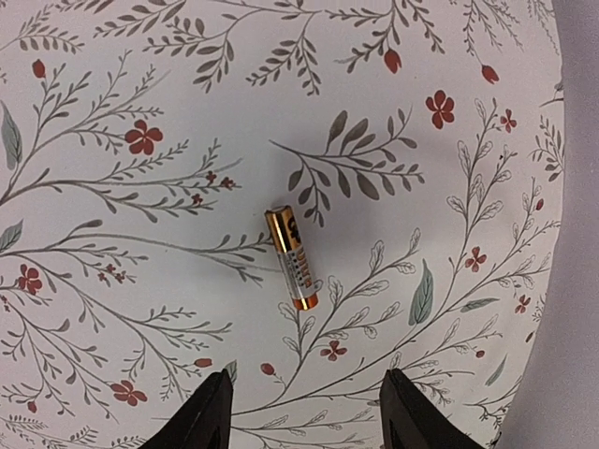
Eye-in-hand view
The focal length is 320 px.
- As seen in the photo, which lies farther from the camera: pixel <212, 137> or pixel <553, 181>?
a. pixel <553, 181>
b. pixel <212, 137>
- a
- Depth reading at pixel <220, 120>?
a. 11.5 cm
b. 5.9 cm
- a
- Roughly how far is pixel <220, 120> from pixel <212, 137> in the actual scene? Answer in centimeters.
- 0.7 cm
